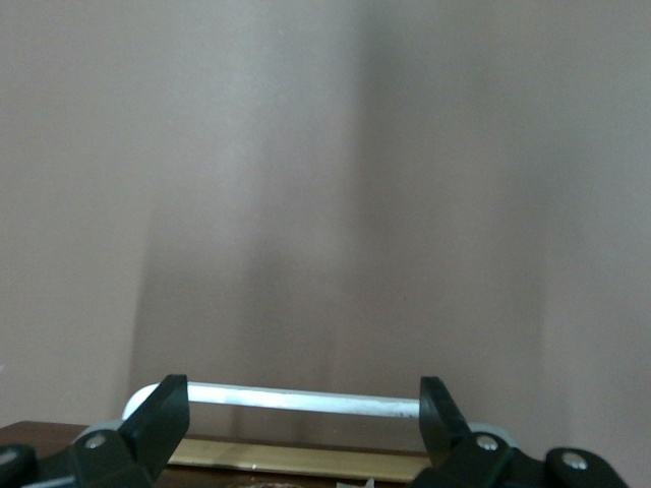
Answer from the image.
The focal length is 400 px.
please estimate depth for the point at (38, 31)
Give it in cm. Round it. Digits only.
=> 37
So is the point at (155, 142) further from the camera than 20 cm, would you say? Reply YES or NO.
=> YES
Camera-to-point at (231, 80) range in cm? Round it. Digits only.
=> 36
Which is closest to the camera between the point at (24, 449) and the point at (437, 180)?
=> point at (24, 449)
